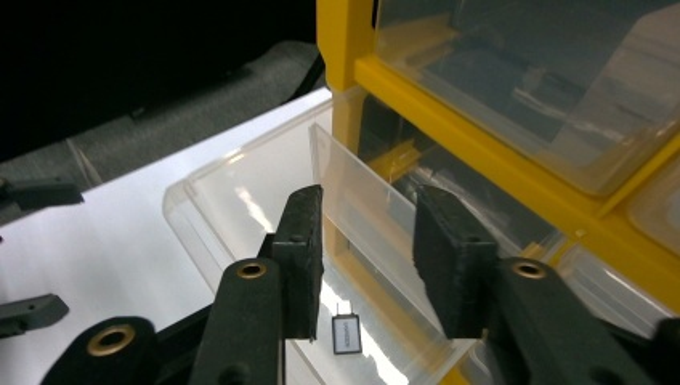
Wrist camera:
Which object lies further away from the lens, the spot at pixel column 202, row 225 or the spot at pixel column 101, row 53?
The spot at pixel column 101, row 53.
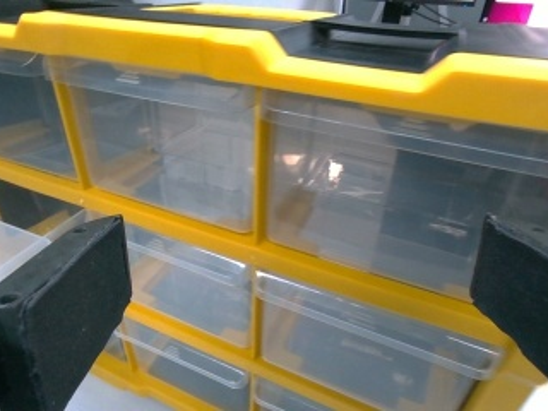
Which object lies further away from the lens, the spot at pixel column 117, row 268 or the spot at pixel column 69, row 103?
The spot at pixel column 69, row 103.
